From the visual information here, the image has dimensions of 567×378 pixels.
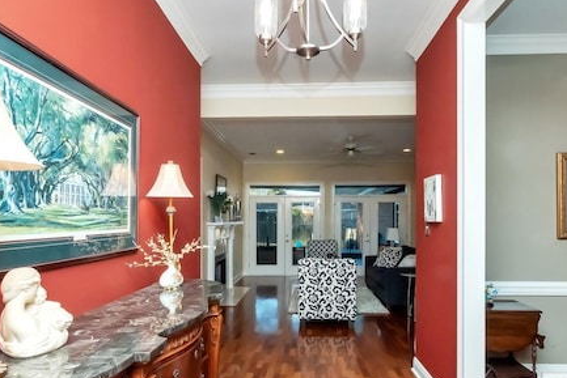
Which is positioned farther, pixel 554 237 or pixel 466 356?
pixel 554 237

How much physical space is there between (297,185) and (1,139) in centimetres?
858

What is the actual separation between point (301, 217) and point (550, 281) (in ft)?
21.2

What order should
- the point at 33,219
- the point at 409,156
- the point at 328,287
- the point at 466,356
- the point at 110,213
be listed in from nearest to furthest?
the point at 33,219 → the point at 110,213 → the point at 466,356 → the point at 328,287 → the point at 409,156

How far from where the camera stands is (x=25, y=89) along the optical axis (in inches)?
52.3

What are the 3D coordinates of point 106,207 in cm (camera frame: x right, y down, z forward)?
(-85, 9, 185)

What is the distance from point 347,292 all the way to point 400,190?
4981 millimetres

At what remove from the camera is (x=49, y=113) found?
145cm

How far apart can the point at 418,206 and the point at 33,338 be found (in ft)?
10.2

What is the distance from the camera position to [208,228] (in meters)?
6.33

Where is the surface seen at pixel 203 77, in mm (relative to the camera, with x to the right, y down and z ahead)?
(-867, -1205, 4213)

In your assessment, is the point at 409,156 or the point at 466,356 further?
the point at 409,156

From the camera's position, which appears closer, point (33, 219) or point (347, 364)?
point (33, 219)

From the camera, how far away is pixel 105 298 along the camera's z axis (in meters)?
1.83

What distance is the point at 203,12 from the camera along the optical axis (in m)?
2.93

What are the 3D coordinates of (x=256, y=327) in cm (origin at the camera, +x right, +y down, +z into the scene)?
(-35, 180, 487)

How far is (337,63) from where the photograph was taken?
374 centimetres

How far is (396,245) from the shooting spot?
28.4 ft

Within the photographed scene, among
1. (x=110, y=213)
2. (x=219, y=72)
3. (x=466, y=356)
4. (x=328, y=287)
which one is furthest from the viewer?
(x=328, y=287)

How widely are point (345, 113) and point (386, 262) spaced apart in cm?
339

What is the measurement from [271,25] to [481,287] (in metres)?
1.99

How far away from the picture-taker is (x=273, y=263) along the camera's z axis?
9.38 m

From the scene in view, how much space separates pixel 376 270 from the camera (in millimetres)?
6531
